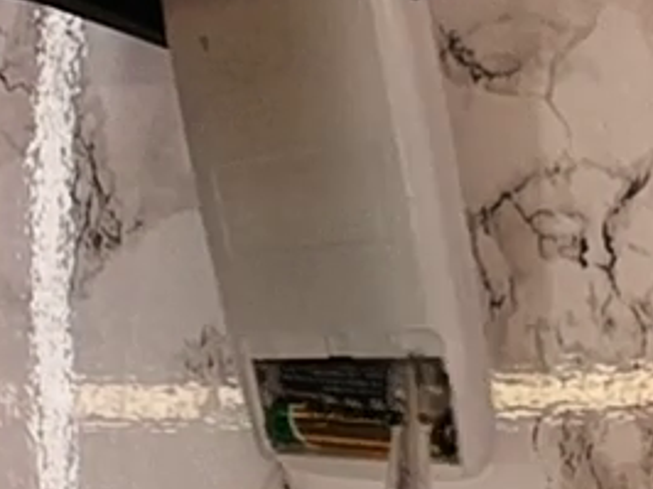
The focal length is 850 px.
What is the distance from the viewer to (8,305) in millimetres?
199

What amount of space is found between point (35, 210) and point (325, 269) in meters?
0.08

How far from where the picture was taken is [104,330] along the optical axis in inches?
7.75

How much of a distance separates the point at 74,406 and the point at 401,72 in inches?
4.43

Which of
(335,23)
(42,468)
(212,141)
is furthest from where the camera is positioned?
(42,468)

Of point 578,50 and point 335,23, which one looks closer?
point 335,23

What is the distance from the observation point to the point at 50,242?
201mm

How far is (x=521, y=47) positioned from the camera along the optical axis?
202 millimetres

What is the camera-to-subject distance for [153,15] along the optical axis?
169mm

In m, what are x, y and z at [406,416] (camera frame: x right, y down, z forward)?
(0.013, 0.029, 0.141)

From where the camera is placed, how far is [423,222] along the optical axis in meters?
0.15

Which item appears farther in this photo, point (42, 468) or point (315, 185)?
point (42, 468)

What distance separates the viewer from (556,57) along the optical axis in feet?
0.66

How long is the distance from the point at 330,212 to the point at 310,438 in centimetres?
5.0

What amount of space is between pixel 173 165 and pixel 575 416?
0.11 meters

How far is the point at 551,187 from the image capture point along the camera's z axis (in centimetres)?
19.6

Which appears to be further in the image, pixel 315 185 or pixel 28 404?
pixel 28 404

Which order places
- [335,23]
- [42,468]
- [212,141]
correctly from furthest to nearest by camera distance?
[42,468], [212,141], [335,23]

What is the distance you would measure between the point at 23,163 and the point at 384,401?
11.0 centimetres

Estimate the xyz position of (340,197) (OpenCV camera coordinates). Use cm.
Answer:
(0.2, -0.8, 15.4)

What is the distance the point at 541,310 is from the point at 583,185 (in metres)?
0.03

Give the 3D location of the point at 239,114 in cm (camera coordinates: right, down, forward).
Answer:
(-1.7, -2.5, 16.1)

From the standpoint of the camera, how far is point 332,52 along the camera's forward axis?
0.15 m
